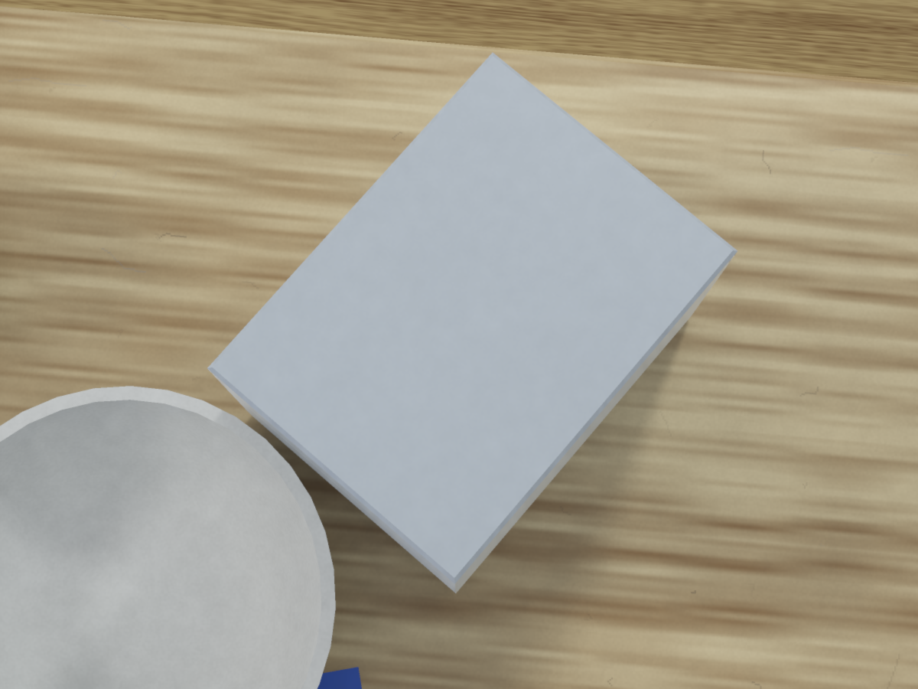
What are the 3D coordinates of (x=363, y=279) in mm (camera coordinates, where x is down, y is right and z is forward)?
(-13, -19, 301)

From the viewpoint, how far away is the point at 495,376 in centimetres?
29.7

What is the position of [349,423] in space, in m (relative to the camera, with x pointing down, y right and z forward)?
(0.015, -0.021, 0.295)

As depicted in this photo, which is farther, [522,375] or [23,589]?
[23,589]

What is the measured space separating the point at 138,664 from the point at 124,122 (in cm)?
13.1

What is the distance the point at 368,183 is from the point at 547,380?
97 millimetres

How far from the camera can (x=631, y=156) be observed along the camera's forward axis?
37.3 cm

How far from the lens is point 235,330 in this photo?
36.5 centimetres

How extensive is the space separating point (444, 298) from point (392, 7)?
3.389 feet

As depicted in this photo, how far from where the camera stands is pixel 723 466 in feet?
1.177

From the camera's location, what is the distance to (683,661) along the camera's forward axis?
350mm

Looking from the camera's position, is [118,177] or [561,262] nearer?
[561,262]

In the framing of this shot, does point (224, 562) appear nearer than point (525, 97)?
No

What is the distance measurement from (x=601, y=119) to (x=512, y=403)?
0.106 meters

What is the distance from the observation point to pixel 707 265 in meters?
0.301

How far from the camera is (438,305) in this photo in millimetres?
300

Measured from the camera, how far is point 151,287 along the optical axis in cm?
36.7
